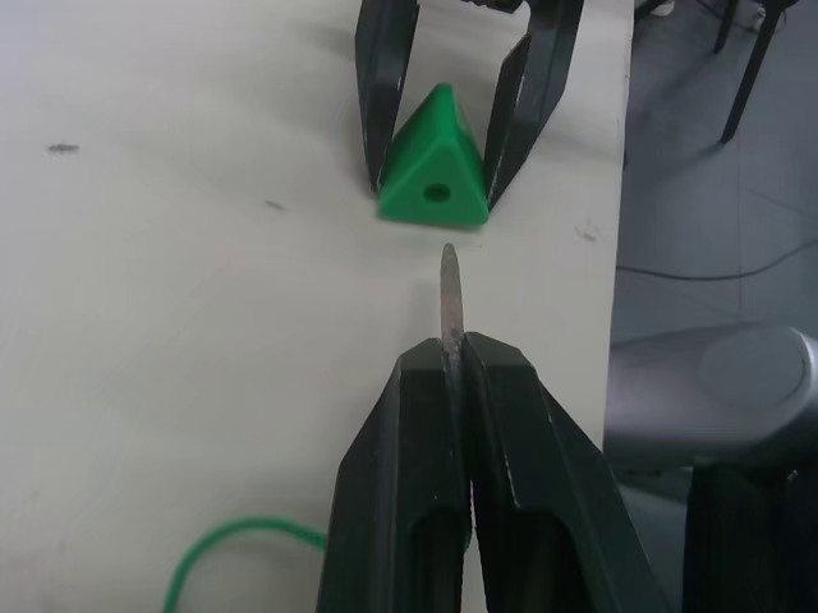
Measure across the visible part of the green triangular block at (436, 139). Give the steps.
Real size ≈ 4.2 cm
Edge pixels: (431, 225), (440, 85)
Size in pixels = sqrt((440 - 431)^2 + (225 - 85)^2) = 140 px
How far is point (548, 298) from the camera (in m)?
0.14
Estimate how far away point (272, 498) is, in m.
0.10
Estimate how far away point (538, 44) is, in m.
0.14
